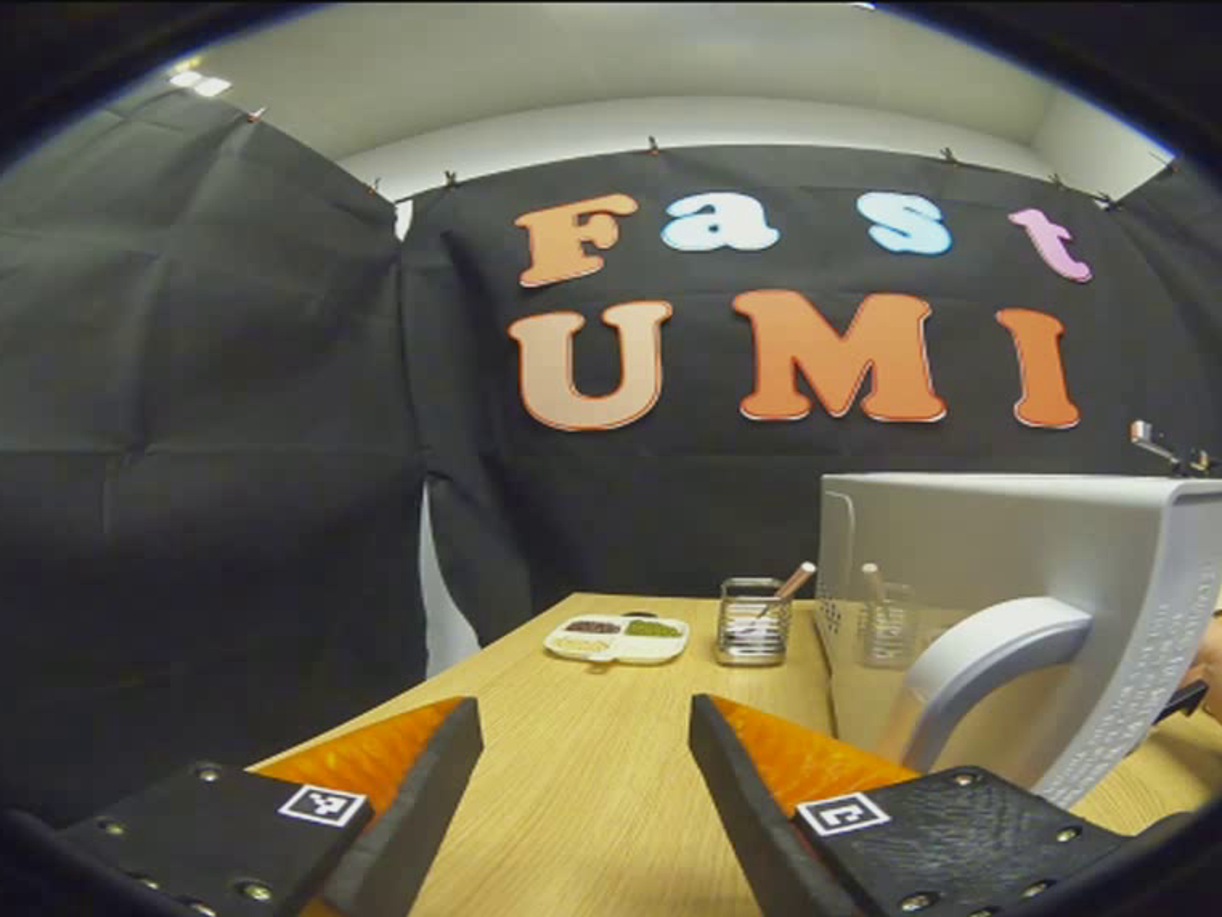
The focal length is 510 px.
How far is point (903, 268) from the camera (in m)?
0.807
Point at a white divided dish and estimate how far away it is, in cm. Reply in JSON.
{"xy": [617, 638], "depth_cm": 65.5}
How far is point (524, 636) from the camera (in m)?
0.710
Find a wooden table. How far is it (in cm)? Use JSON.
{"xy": [582, 834], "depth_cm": 26.4}
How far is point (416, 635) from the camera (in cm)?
112.5
